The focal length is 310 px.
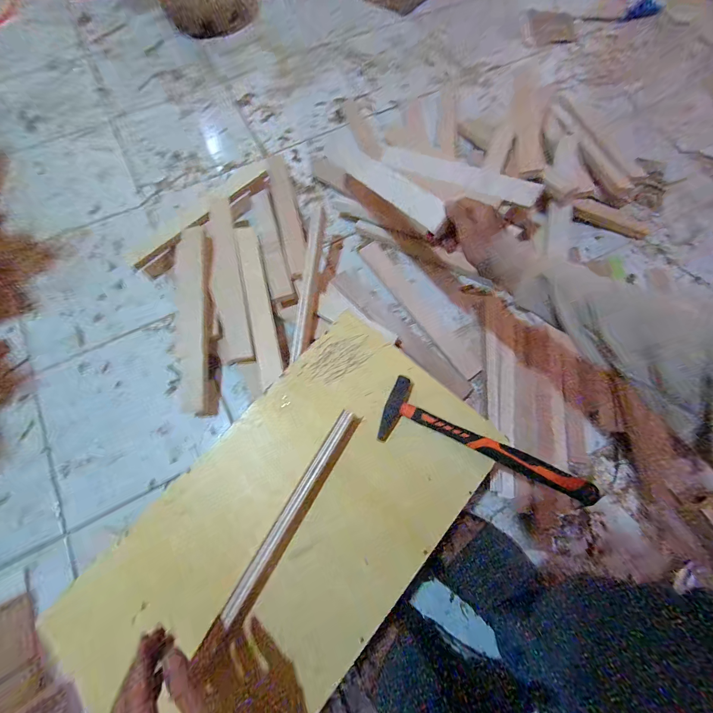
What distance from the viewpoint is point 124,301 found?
0.646 metres

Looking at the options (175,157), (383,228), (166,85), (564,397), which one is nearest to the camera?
(564,397)

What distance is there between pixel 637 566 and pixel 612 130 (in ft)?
3.582

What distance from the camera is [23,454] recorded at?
54.5cm

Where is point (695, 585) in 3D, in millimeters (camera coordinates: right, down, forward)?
(498, 335, 462)

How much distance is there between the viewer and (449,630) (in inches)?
18.39

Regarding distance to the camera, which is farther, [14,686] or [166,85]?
[166,85]

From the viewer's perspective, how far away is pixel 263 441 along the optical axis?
17.21 inches

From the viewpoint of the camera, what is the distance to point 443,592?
48.4 centimetres

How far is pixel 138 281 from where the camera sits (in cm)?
65.7

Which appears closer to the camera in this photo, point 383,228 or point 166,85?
point 383,228

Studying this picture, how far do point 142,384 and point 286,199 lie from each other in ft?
1.538

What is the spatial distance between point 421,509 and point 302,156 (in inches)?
31.34

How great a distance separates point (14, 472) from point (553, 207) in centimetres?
108.8

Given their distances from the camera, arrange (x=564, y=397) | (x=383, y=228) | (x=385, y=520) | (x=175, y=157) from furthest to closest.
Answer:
(x=175, y=157) > (x=383, y=228) > (x=564, y=397) > (x=385, y=520)

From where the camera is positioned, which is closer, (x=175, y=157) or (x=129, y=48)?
(x=175, y=157)

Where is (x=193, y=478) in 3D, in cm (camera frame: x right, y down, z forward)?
(-21.5, 16.1, 41.5)

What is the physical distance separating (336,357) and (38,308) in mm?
637

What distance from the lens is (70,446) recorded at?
551 millimetres

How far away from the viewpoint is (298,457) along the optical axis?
43.8cm

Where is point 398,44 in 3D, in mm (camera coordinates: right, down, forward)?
(116, -849, 857)

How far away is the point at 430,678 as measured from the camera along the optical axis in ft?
1.494

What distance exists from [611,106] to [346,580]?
1.282 meters
